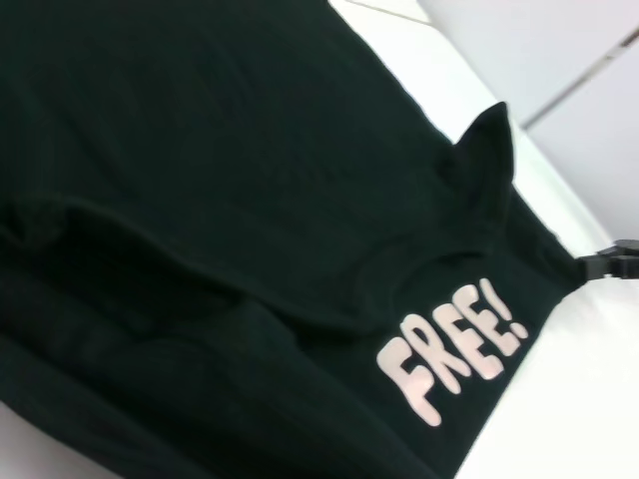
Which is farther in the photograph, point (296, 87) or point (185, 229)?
point (296, 87)

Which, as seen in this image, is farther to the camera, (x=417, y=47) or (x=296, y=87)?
(x=417, y=47)

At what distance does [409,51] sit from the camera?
73.0 centimetres

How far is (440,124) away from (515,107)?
0.951ft

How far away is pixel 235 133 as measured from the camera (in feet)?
1.175

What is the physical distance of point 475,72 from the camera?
891mm

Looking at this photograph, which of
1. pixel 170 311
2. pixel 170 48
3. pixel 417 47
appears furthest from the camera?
pixel 417 47

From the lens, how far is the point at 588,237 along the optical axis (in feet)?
2.478

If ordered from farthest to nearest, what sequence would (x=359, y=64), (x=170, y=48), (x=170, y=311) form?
(x=359, y=64)
(x=170, y=48)
(x=170, y=311)

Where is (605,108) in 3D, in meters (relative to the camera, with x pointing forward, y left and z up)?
(0.817, -0.389, 0.180)

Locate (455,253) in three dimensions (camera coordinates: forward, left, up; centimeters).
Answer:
(44.9, -10.5, -0.8)

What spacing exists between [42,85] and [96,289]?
4.31 inches

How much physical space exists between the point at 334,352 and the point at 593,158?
0.673m

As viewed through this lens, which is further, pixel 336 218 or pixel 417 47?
pixel 417 47

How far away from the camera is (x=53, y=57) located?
0.967 ft

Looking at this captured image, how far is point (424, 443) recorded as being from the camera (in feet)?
1.008

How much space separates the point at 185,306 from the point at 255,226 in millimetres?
78

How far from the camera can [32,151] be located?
0.252 metres

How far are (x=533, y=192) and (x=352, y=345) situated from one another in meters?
0.481

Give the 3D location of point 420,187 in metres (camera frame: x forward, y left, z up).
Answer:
(0.475, -0.084, 0.044)

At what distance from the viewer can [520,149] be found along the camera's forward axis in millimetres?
803

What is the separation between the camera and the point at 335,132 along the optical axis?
0.440m

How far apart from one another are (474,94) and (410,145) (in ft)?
1.155
